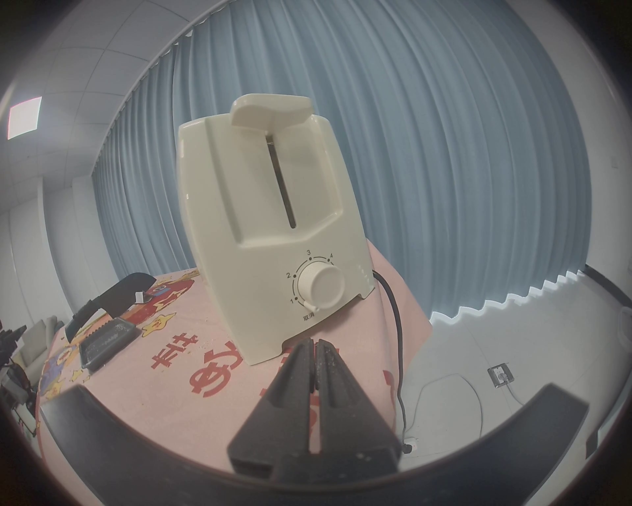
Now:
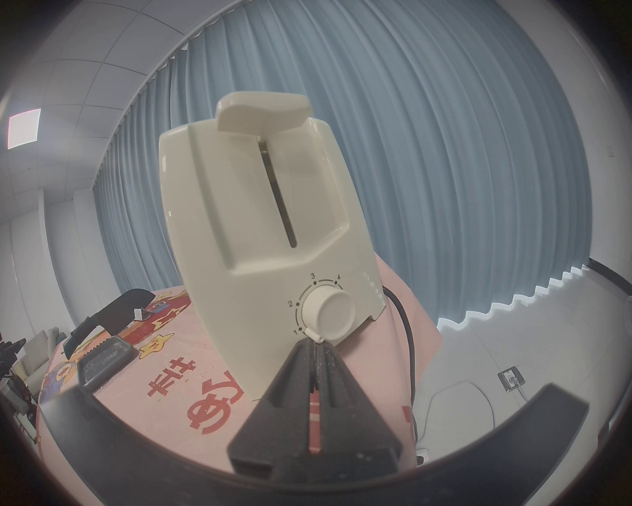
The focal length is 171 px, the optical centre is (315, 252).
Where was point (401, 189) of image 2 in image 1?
[401, 183]
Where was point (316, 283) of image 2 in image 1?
[311, 259]
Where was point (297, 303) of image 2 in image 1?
[294, 275]
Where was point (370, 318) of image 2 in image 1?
[359, 296]
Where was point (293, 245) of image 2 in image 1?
[293, 226]
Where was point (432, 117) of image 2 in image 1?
[435, 114]
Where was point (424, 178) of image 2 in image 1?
[423, 173]
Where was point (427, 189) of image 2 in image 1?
[426, 185]
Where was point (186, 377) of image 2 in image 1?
[189, 349]
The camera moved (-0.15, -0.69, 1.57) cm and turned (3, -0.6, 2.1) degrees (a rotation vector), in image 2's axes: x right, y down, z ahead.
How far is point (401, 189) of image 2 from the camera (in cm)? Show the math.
In image 1: (401, 183)
Lens distortion: too large to triangulate
Depth ≈ 73.9 cm
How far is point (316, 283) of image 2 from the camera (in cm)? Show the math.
In image 1: (311, 259)
Lens distortion: small
With the camera's turn undone = (311, 259) rotated by (-3, 0.6, -2.1) degrees = (313, 268)
Parallax in y = 268 - 283 = -15 px
Pixels from centre = 268 - 252 = 16 px
Depth = (focal length * move down - pixels from centre * move ahead) / parallax = (171 * (-0.69) - 16 * 1.57) / (-15) = (-117.99 - 25.12) / (-15) = -143.11 / (-15) = 9.5 cm
